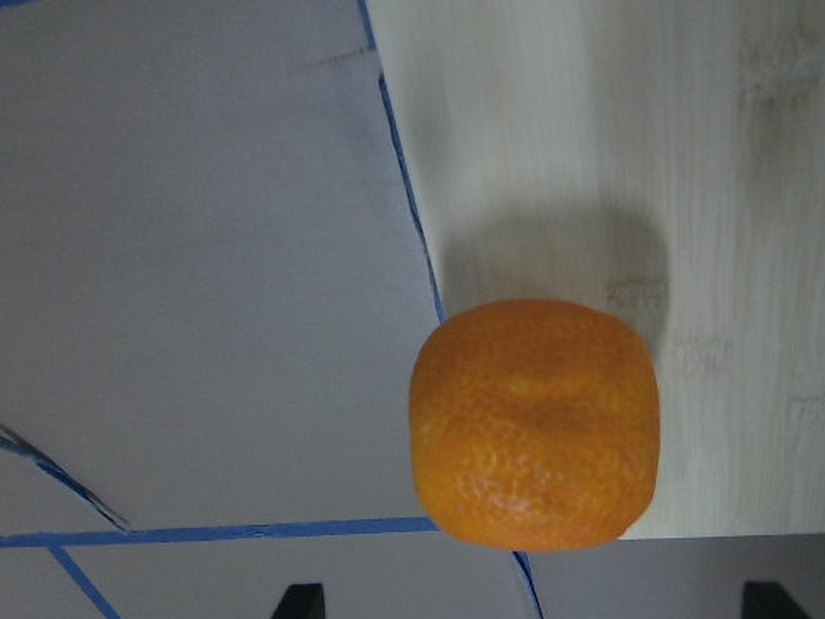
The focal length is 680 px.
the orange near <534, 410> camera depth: 17 centimeters
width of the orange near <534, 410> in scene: 7 centimeters
